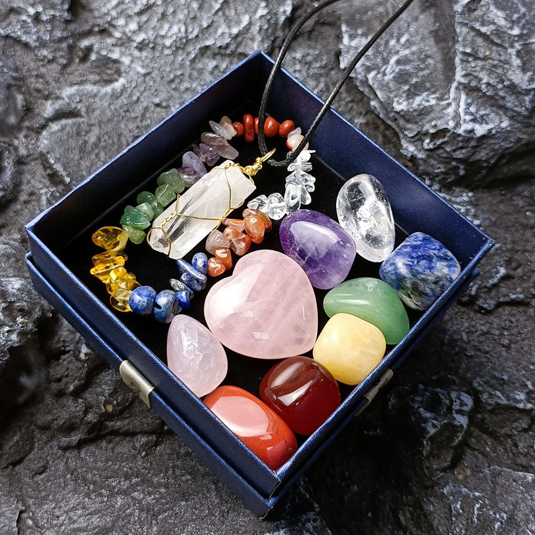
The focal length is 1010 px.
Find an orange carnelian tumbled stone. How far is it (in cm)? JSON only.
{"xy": [253, 423], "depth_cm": 25.4}
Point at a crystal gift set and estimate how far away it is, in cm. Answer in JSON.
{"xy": [254, 274], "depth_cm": 27.0}
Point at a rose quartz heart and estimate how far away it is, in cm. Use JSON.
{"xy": [264, 307], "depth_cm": 26.8}
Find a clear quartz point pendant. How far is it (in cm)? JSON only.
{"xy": [199, 210], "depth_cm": 28.2}
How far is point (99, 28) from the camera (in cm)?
31.4
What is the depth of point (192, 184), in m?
0.289
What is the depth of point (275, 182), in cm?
29.3
